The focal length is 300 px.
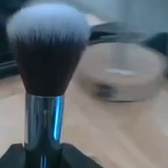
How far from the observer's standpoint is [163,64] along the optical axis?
1.664 ft

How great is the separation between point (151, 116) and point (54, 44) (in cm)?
38.2

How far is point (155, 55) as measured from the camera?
0.523 m

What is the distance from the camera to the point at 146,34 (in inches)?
23.50

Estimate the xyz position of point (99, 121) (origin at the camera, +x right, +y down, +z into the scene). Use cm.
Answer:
(2.0, 5.3, 43.5)

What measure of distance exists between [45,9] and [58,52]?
0.53 inches

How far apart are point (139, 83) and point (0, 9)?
9.04 inches

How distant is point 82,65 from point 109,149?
15.8cm

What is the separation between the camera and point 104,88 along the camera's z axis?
1.535ft

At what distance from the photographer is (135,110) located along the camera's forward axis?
0.461m

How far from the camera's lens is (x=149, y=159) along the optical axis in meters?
0.382

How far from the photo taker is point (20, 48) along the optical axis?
89 millimetres

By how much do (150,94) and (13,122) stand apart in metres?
0.212

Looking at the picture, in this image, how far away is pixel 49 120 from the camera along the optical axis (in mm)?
94

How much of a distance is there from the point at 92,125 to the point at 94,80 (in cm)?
7.5

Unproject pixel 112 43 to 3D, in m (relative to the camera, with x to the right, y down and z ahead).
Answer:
(0.045, -0.069, 0.559)

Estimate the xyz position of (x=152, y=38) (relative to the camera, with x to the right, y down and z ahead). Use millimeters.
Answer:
(116, -79, 581)

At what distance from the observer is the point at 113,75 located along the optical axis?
473 mm
